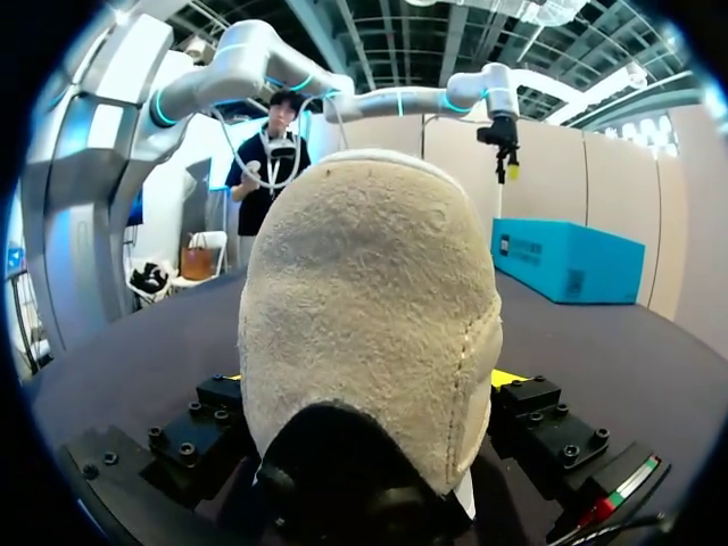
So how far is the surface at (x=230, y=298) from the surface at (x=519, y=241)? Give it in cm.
57.8 cm
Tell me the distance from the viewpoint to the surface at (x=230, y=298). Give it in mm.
298 mm
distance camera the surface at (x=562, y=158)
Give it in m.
1.349 m
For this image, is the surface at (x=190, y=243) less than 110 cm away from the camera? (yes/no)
no
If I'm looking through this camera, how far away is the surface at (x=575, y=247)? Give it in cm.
30.3 cm
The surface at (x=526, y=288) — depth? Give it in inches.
16.4 in
